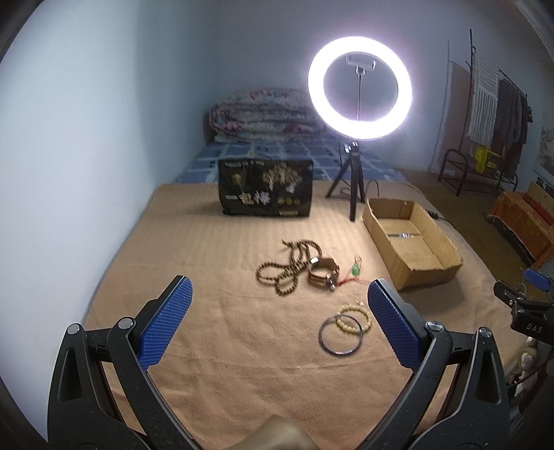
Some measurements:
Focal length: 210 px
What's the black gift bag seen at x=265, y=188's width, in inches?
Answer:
5.6 inches
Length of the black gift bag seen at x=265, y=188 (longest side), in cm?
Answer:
23.4 centimetres
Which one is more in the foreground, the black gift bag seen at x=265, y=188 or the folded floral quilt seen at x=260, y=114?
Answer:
the black gift bag
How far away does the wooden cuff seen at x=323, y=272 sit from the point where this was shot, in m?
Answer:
0.397 metres
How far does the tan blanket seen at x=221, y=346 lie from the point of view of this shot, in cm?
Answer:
27.0 centimetres
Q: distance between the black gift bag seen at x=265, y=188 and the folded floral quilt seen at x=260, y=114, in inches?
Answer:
31.8 inches
